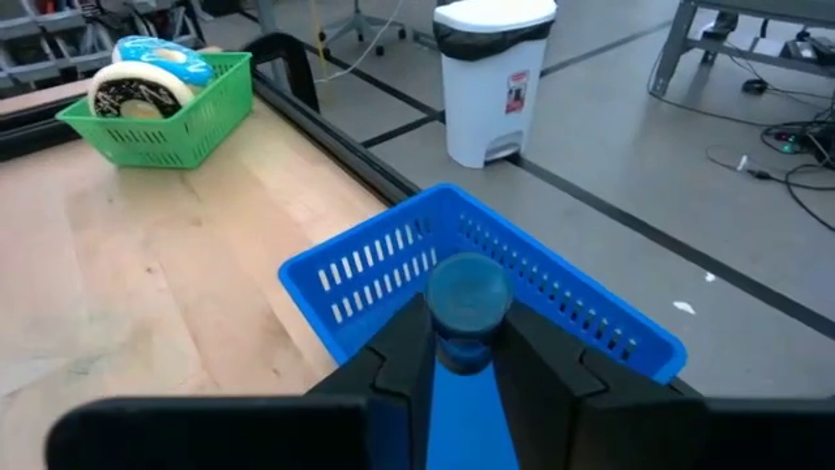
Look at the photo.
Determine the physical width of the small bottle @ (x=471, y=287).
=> 1.5 centimetres
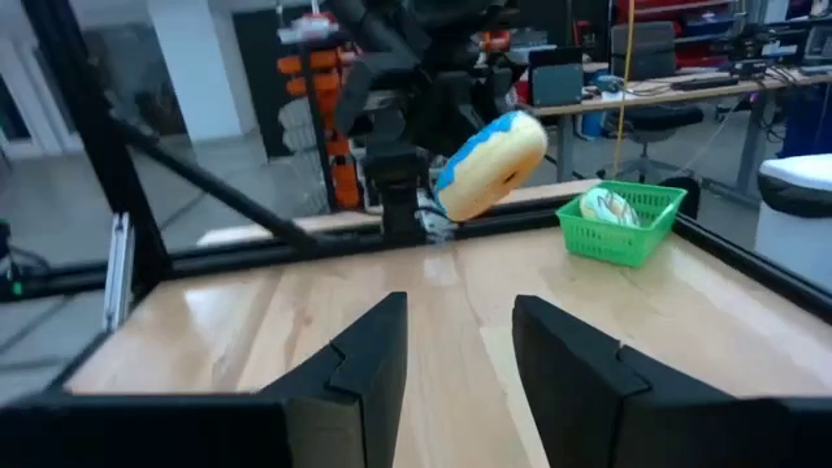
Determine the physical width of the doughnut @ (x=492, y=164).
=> 3.9 centimetres
